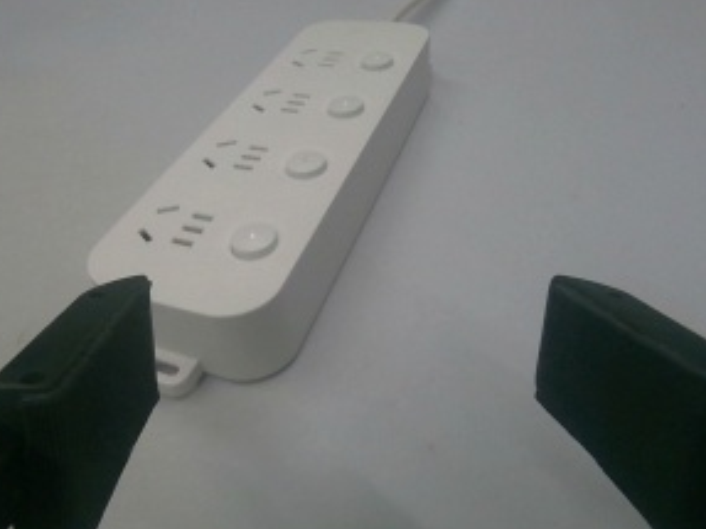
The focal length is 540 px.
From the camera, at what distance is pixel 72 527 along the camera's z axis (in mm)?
63

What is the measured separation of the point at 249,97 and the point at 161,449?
15.0 centimetres

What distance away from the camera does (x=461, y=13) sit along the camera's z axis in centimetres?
36.1

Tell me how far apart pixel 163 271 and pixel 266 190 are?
0.046 metres

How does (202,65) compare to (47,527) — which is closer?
(47,527)

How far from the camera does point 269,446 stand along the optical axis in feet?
0.486

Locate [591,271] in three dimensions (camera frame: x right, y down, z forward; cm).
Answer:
(8.1, 0.3, 19.4)

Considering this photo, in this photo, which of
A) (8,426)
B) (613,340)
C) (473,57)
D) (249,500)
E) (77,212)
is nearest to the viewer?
(8,426)

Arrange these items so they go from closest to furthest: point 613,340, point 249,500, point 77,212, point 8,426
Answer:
point 8,426
point 613,340
point 249,500
point 77,212

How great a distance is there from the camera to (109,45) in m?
0.365

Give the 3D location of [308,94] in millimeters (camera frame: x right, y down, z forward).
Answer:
(-19, -72, 228)

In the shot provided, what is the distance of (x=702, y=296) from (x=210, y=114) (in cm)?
23.3

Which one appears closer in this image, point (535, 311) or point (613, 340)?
point (613, 340)

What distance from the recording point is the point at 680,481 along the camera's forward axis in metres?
0.073

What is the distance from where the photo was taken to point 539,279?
0.192 meters

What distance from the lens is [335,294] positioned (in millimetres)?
189

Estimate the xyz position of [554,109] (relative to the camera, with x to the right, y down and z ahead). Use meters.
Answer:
(0.096, -0.075, 0.271)

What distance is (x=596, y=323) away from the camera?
0.085 meters

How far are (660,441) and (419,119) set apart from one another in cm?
21.7

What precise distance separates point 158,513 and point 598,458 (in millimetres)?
107

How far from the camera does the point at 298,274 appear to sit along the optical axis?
6.23 inches

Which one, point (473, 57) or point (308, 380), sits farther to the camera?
point (473, 57)

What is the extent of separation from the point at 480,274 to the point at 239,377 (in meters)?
0.091
